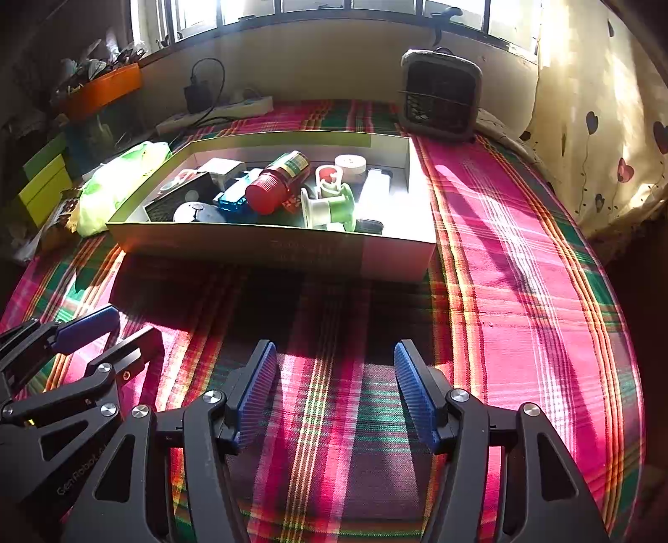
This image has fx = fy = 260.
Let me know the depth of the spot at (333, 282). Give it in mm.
It's roughly 153 millimeters from the lens.
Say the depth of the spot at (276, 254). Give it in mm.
Looks like 148 millimeters.
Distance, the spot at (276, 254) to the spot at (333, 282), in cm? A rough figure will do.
Looks like 4 centimeters.
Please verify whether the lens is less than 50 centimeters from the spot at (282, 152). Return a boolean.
true
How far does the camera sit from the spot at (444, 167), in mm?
The spot at (444, 167) sits about 253 millimeters away.
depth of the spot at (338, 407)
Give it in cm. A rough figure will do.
11 centimeters.
